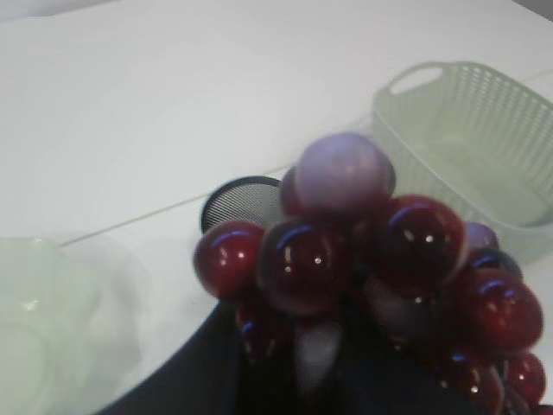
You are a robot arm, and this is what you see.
The estimated depth of the spot at column 192, row 71 from the camera is 66 centimetres.
The estimated depth of the spot at column 272, row 103 from the camera is 59 centimetres.
The segment joining the spot at column 58, row 256 and the spot at column 101, row 351 has a length of 9 centimetres.
distance from the spot at column 192, row 71 to the spot at column 133, row 214 is roughly 28 centimetres
The depth of the spot at column 58, row 256 is 39 centimetres.
Along the camera's viewing axis, the spot at column 17, row 309 is 40 centimetres out.
Between the spot at column 257, row 83 and the spot at column 133, row 214, the one more in the foreground is the spot at column 133, row 214.
